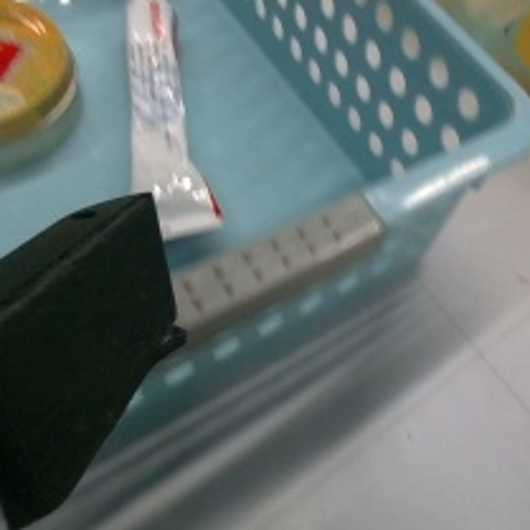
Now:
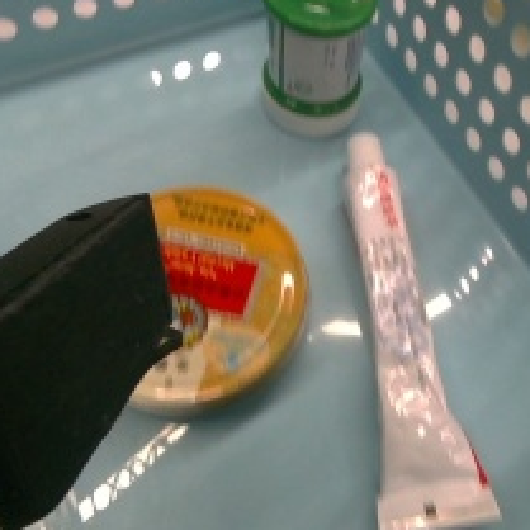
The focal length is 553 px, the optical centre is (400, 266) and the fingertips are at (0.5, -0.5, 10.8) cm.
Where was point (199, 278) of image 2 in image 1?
out of view
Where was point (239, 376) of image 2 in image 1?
out of view
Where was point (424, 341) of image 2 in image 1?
[176, 114]
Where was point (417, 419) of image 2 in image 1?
[161, 166]
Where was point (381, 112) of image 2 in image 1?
out of view
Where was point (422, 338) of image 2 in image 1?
[173, 112]
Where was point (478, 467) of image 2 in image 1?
[213, 203]
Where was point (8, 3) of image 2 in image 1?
out of view
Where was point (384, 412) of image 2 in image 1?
[134, 160]
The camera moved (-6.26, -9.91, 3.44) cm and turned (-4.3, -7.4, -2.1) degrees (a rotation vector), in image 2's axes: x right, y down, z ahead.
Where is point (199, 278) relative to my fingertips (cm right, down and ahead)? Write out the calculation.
Same point in image 1: out of view, so can't triangulate
Depth by eye ≈ 16.9 cm
Right of the camera = (x − centre x) × depth ÷ focal length = (199 − 400) × 16.9 ÷ 553 = -6.1 cm
Down from the camera = (y − centre y) × depth ÷ focal length = (278 − 266) × 16.9 ÷ 553 = 0.4 cm
From the fingertips = (right, down, depth) − fingertips = (-6.1, 0.4, 16.9) − (0.5, -0.5, 10.8) = (-6.6, 0.9, 6.1) cm
Between the fingers? no
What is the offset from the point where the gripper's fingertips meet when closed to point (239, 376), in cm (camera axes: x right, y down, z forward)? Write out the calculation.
Same point in image 1: out of view, so can't triangulate
Depth by eye ≈ 15.8 cm
Right of the camera = (x − centre x) × depth ÷ focal length = (239 − 400) × 15.8 ÷ 553 = -4.6 cm
Down from the camera = (y − centre y) × depth ÷ focal length = (376 − 266) × 15.8 ÷ 553 = 3.1 cm
From the fingertips = (right, down, depth) − fingertips = (-4.6, 3.1, 15.8) − (0.5, -0.5, 10.8) = (-5.1, 3.6, 5.0) cm
Between the fingers? no
